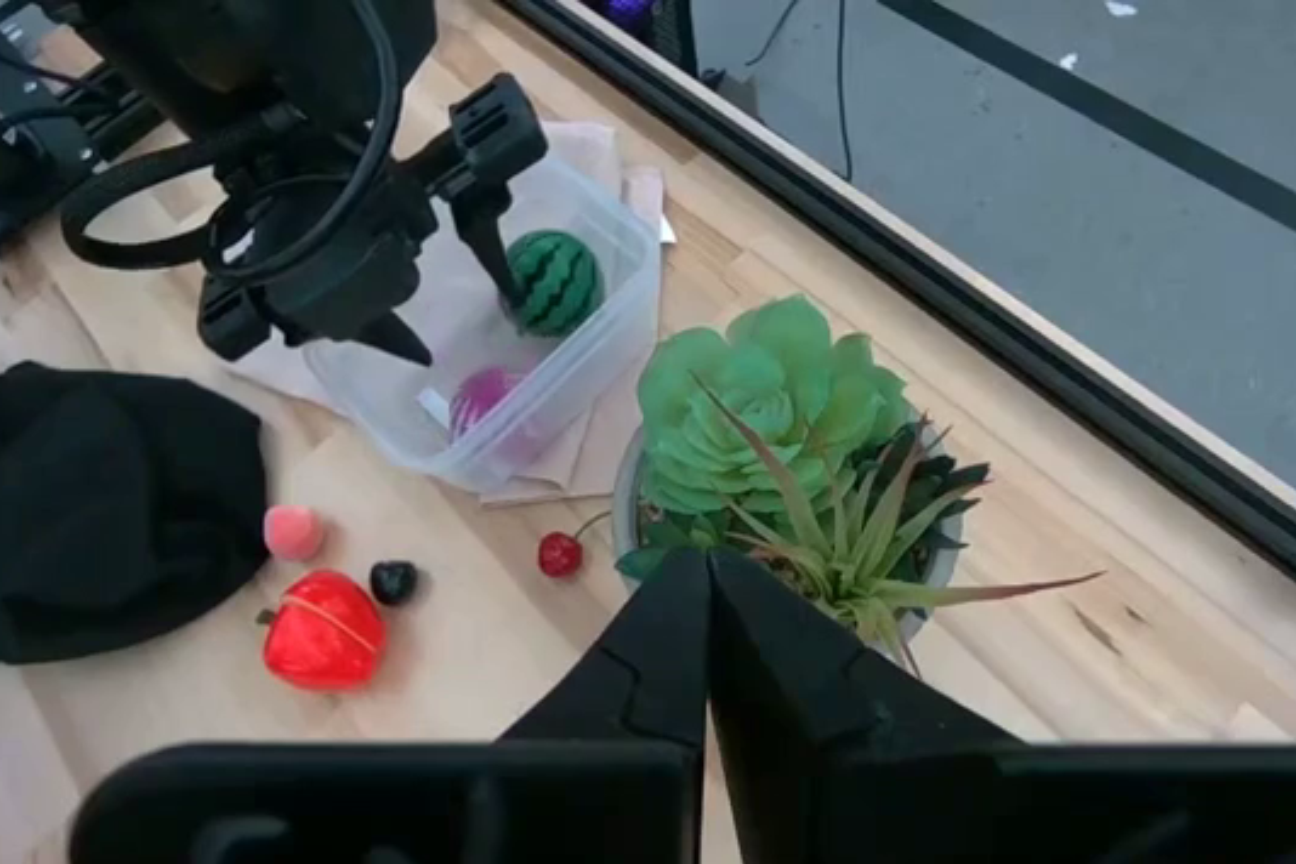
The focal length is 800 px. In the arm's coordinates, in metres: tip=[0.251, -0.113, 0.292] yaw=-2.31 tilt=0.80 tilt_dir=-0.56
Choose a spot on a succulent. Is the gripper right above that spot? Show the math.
Succulent: at (802, 384)
Where the gripper would land: (771, 737)
Offset right in the image: about 0.021 m
Offset up in the image: about 0.108 m
Image right, in the arm's axes = (cos(yaw), sin(yaw)) = (cos(-2.31), sin(-2.31)) = (-0.674, -0.739)
Image up, in the arm's axes = (-sin(yaw), cos(yaw)) = (0.739, -0.674)
Move = offset right * image right + offset up * image up = 0.021 * (-0.674, -0.739) + 0.108 * (0.739, -0.674) = (0.066, -0.088) m
New position = tip + move = (0.251, -0.113) + (0.066, -0.088) = (0.317, -0.201) m
Distance to move = sqrt(0.066^2 + (-0.088)^2) = 0.110 m
Lined up (within 0.02 m)? 0.110 >= 0.02, so no
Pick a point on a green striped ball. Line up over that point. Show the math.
Green striped ball: at (554, 265)
Where the gripper would land: (771, 737)
Offset right in the image: about -0.100 m
Offset up in the image: about 0.236 m
Image right, in the arm's axes = (cos(yaw), sin(yaw)) = (cos(-2.31), sin(-2.31)) = (-0.674, -0.739)
Image up, in the arm's axes = (-sin(yaw), cos(yaw)) = (0.739, -0.674)
Move = offset right * image right + offset up * image up = -0.100 * (-0.674, -0.739) + 0.236 * (0.739, -0.674) = (0.242, -0.085) m
New position = tip + move = (0.251, -0.113) + (0.242, -0.085) = (0.493, -0.198) m
Distance to move = sqrt(0.242^2 + (-0.085)^2) = 0.256 m
Lined up before moving (within 0.02 m)? 0.256 >= 0.02, so no
